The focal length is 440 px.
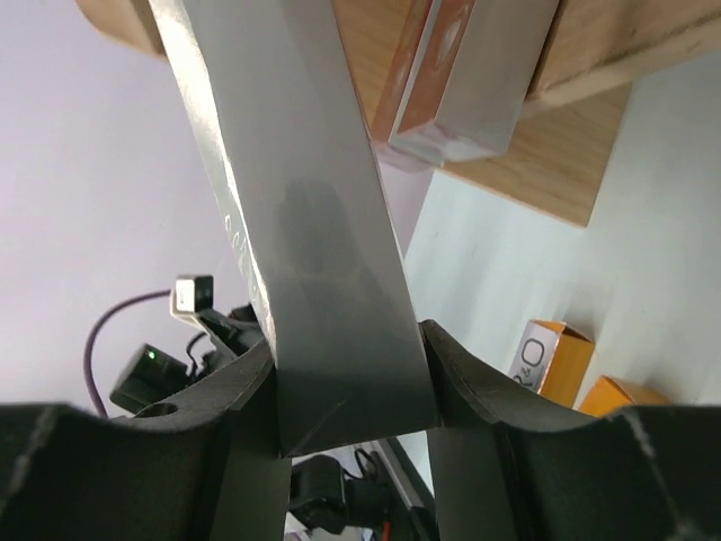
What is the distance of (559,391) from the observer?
1.280ft

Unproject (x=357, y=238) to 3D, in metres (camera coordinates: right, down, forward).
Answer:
(-0.002, -0.008, 0.096)

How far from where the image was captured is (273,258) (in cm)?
9.3

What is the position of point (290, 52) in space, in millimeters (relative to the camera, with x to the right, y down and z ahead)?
(-16, -47, 93)

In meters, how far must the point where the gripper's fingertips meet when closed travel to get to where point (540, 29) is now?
0.159

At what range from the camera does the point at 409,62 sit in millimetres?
265

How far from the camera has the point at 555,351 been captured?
383 mm

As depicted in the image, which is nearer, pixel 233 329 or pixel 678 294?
pixel 678 294

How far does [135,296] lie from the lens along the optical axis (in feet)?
2.638

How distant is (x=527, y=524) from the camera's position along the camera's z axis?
5.4 centimetres

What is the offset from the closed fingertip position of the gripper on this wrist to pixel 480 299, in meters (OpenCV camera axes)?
(0.154, 0.018, 0.438)

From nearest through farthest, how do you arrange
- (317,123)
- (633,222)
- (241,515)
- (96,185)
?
(241,515) → (317,123) → (633,222) → (96,185)

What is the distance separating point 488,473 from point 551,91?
18.2 cm

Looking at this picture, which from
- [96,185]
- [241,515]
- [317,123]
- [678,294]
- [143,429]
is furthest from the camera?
[96,185]

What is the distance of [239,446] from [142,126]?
82.4cm

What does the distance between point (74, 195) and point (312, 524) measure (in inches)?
25.78

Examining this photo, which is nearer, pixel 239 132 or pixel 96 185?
pixel 239 132

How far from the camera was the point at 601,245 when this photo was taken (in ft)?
1.372

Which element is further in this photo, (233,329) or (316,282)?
(233,329)

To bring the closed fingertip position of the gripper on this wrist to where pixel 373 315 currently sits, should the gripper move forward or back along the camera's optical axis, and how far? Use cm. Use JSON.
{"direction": "back", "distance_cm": 5.4}

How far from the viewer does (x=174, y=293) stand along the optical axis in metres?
0.481

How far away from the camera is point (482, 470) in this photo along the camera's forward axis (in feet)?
0.210

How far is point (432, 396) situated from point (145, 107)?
815 mm

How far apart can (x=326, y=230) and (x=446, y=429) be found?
49mm

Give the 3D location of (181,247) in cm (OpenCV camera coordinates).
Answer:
(-33.8, -4.8, 80.7)

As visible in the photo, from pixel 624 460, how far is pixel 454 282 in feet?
2.097

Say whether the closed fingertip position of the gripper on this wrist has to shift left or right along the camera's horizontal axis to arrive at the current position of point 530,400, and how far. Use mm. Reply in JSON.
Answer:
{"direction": "right", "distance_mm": 30}
